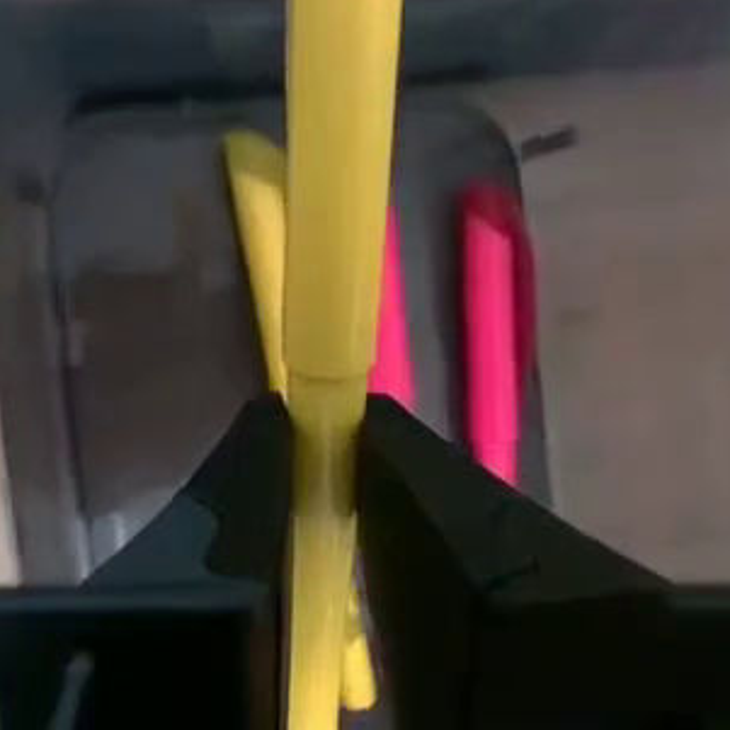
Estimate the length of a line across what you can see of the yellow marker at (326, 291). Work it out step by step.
True size ≈ 1.0 cm
Endpoints: (283, 289), (378, 295)
Size in the image = √((378 - 283)² + (295 - 289)²) = 95 px
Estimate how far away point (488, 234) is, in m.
0.19
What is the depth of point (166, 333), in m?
0.19
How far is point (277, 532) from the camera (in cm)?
6.8
